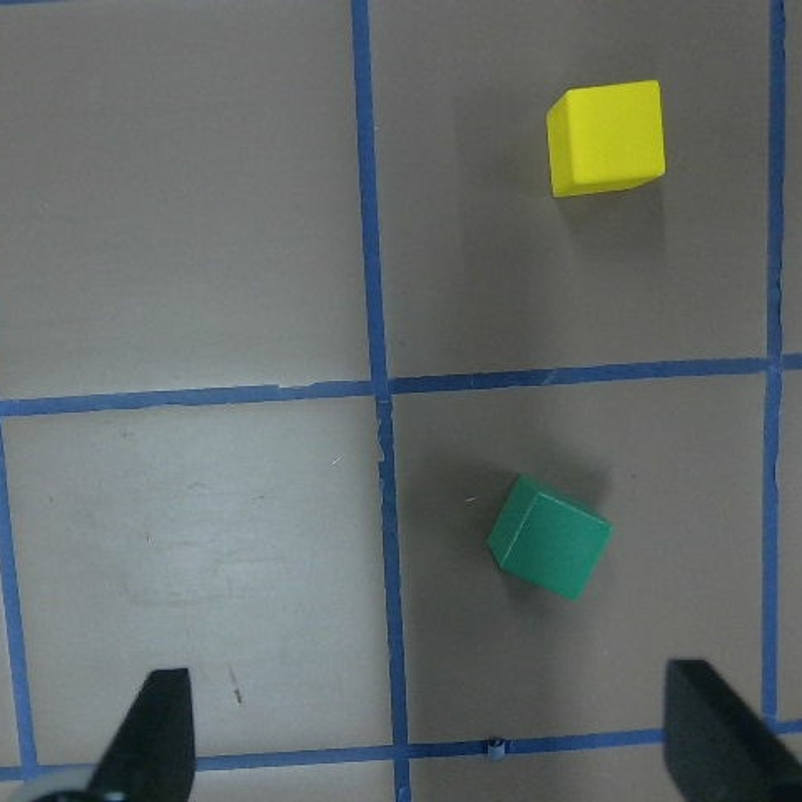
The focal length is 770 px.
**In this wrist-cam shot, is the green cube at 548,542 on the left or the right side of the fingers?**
I'm going with right.

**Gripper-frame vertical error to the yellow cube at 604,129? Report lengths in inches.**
The gripper should go 7 inches up.

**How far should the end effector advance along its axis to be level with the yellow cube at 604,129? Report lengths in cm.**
Still 27 centimeters.

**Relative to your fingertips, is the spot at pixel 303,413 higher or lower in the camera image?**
The spot at pixel 303,413 is higher in the camera image.

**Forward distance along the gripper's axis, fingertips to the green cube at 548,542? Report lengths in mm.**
Looks like 273 millimeters.

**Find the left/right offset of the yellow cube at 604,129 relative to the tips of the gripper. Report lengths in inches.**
It's 5 inches to the right.

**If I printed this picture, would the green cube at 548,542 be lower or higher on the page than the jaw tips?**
The green cube at 548,542 is higher in the picture.

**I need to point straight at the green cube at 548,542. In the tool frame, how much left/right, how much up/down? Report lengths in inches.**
Move 4 inches to the right and 2 inches down.

